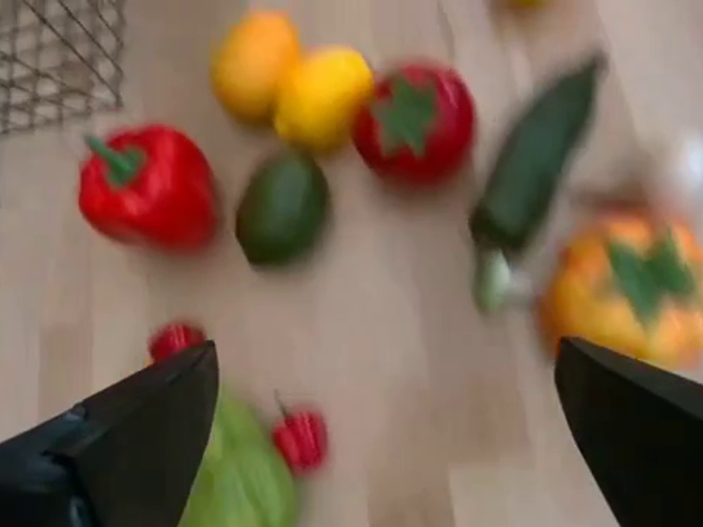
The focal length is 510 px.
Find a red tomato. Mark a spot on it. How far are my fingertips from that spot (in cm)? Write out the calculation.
Where the fingertips would meet: pixel (385, 363), depth ≈ 10.9 cm
Red tomato: pixel (416, 122), depth ≈ 26.9 cm
Forward = object depth - fingertip depth = 26.9 - 10.9 = 16.0 cm
Right of the fingertips ≈ 3.2 cm
Down from the fingertips ≈ -10.1 cm
Total distance = √(forward² + right² + down²) = √(16.0² + 3.2² + (-10.1)²) = 19.2 cm
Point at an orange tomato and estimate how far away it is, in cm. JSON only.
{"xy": [638, 292], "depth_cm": 22.2}
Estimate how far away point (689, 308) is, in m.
0.218
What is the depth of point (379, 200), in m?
0.332
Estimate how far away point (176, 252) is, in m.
0.361
